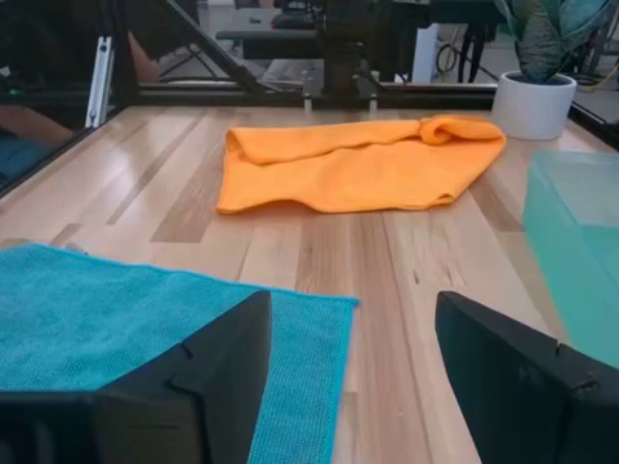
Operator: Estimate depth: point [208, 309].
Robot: The depth of point [208, 309] is 0.289 m.
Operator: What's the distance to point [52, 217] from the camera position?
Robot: The distance between the camera and point [52, 217] comes out to 0.402 m.
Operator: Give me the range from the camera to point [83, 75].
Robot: From the viewpoint of this photo, point [83, 75] is 0.726 m away.
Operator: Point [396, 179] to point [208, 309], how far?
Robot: A string stretched from point [396, 179] to point [208, 309] would measure 0.258 m.
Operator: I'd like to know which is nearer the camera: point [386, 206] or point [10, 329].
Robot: Of point [386, 206] and point [10, 329], the shallower in depth is point [10, 329].
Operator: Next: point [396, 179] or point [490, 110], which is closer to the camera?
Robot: Checking point [396, 179] against point [490, 110], the one with less depth is point [396, 179].
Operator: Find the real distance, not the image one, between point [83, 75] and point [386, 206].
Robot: Point [83, 75] and point [386, 206] sit about 0.615 m from each other.
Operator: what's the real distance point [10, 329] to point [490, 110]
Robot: Straight-line distance, point [10, 329] to point [490, 110]: 0.696 m.
